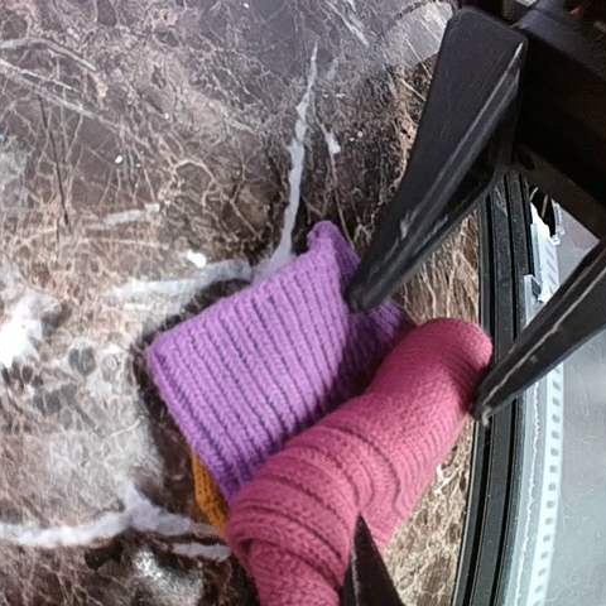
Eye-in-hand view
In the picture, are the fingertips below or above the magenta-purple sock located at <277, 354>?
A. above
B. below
B
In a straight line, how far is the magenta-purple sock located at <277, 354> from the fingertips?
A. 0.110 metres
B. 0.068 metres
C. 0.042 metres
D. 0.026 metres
C
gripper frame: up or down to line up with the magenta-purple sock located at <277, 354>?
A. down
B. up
B
